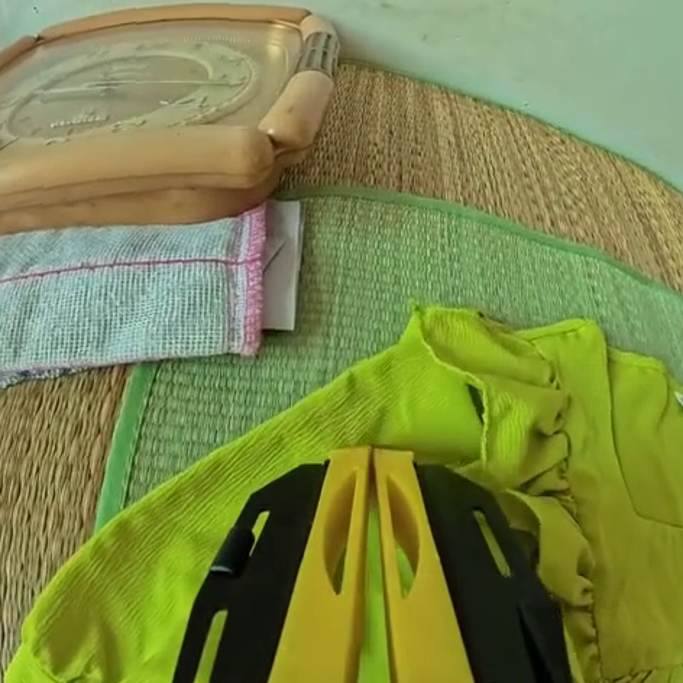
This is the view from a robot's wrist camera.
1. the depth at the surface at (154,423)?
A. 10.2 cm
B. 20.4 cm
B
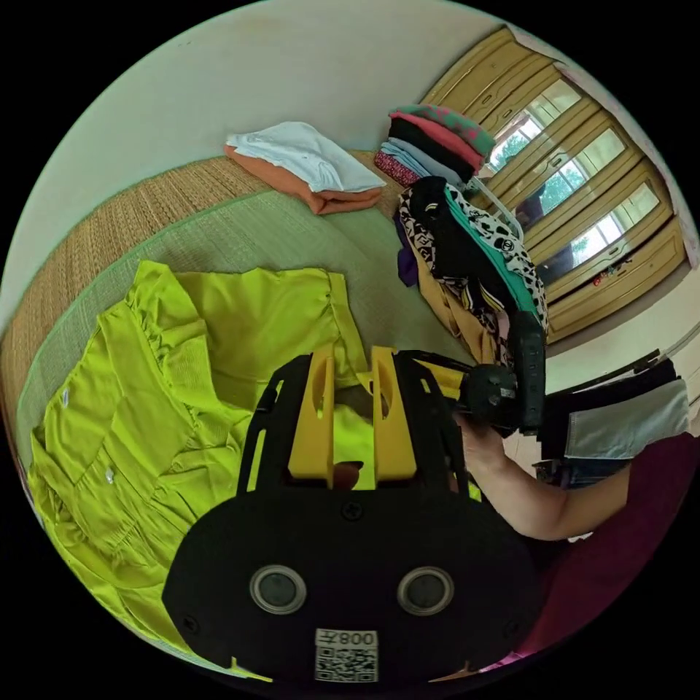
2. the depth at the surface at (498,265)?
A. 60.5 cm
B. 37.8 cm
B
